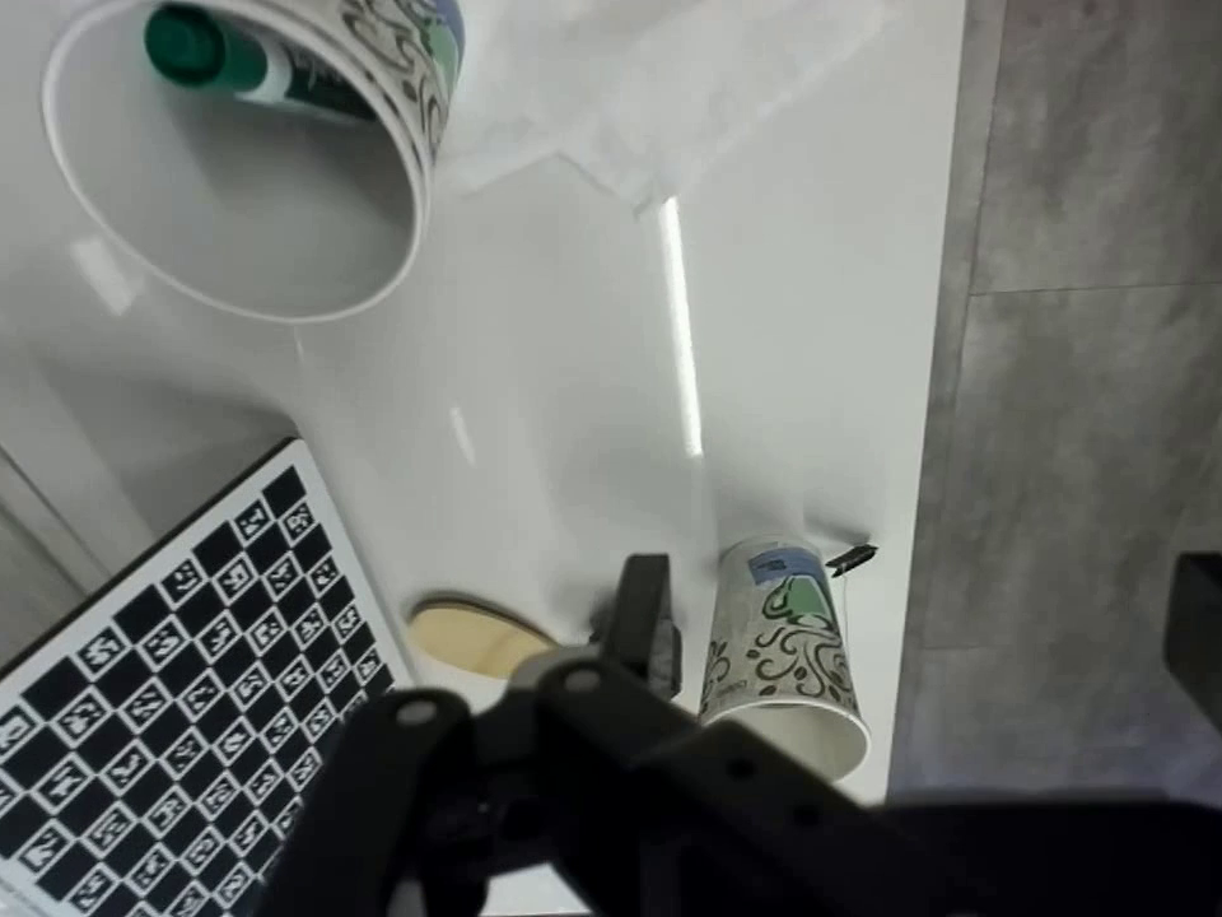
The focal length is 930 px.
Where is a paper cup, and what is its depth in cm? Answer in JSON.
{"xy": [778, 685], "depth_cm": 42.7}
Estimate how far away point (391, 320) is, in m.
0.409
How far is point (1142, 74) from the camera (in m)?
1.220
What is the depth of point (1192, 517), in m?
1.800
